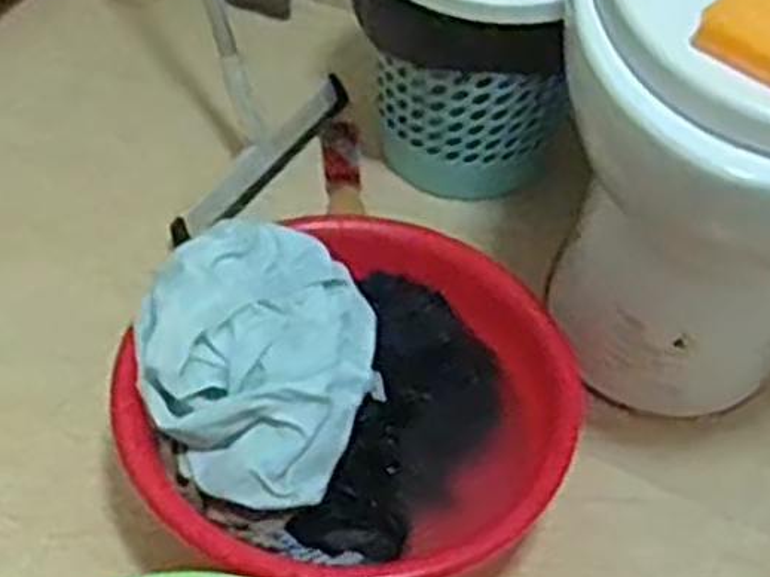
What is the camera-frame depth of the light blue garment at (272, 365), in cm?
85.6
